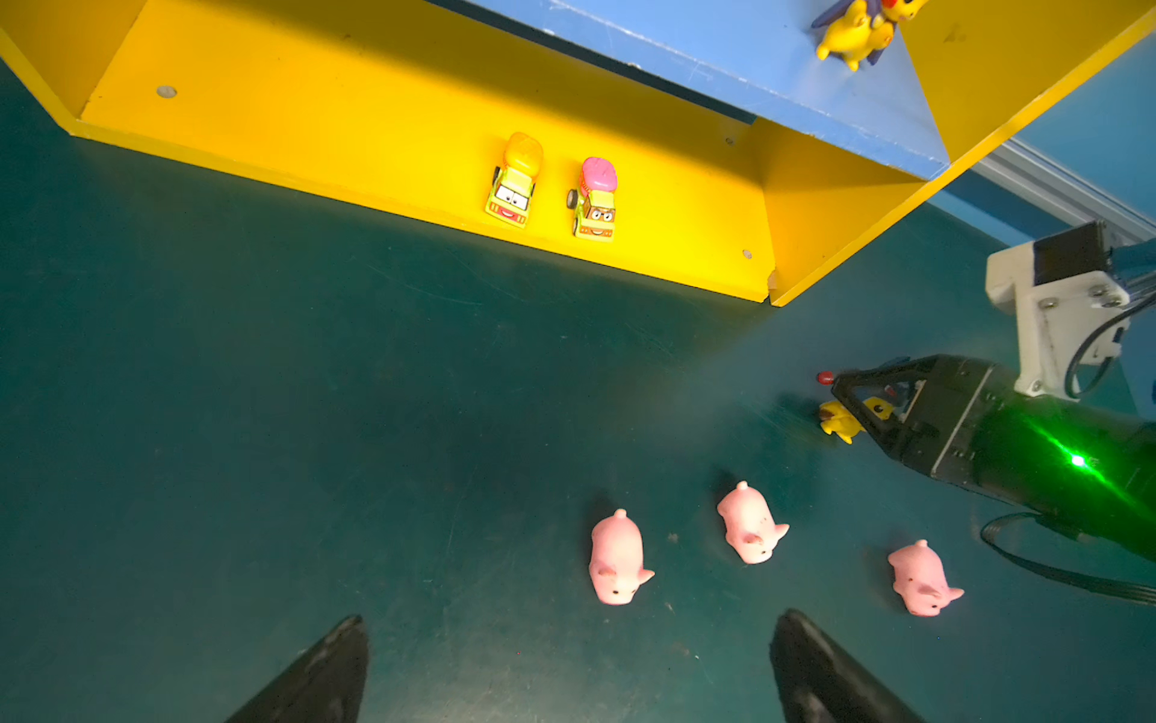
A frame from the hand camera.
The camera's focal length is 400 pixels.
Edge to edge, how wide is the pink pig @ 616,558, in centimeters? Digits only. 3.1
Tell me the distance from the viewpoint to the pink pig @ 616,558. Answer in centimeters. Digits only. 22.8
